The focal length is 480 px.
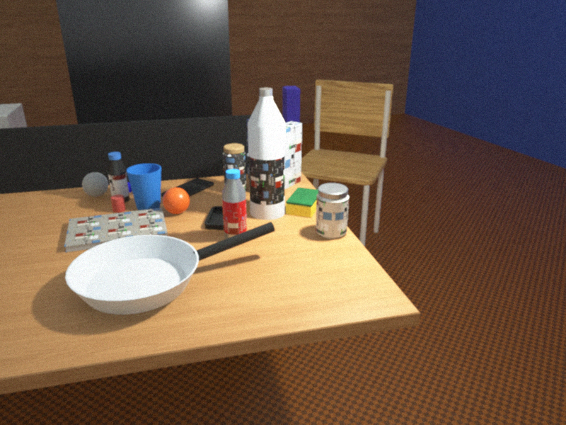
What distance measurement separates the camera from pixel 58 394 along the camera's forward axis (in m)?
1.683

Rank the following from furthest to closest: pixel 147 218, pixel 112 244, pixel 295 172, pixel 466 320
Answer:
pixel 466 320
pixel 295 172
pixel 147 218
pixel 112 244

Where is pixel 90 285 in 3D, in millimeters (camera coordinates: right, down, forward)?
(-366, 139, 914)

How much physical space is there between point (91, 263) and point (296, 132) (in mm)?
664

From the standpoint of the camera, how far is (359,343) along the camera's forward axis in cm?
193.4

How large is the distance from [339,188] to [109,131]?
0.935 m

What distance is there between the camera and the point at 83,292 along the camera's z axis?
0.885 meters

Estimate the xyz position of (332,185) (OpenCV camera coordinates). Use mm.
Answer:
(114, -62, 1097)

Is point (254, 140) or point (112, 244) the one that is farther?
point (254, 140)

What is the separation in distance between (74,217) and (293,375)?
0.990m

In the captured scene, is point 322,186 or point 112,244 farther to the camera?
point 322,186

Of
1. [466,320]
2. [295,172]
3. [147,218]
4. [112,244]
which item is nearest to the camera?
[112,244]

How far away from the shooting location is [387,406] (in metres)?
1.635

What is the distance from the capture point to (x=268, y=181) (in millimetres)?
1149

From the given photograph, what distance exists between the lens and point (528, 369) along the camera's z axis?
1.800m

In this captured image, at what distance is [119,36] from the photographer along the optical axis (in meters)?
2.473

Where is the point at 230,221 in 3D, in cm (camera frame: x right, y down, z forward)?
(-11.7, 2.0, 107.1)

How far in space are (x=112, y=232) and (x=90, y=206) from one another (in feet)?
0.709

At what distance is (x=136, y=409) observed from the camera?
162.3cm

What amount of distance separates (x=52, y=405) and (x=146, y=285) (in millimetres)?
1034

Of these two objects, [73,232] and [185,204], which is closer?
[73,232]

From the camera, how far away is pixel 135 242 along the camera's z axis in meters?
1.009

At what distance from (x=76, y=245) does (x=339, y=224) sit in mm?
577
